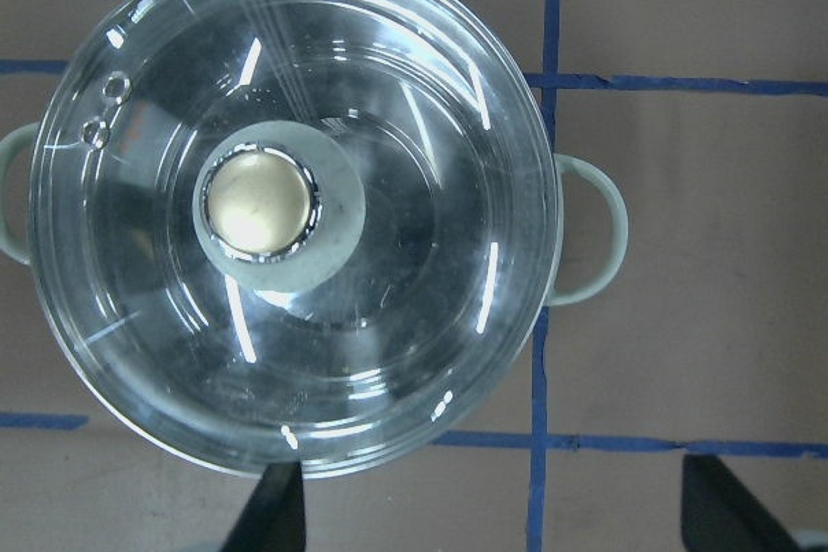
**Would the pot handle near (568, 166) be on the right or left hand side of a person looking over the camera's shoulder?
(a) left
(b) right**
b

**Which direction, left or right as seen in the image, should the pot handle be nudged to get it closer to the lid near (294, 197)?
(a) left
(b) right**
a

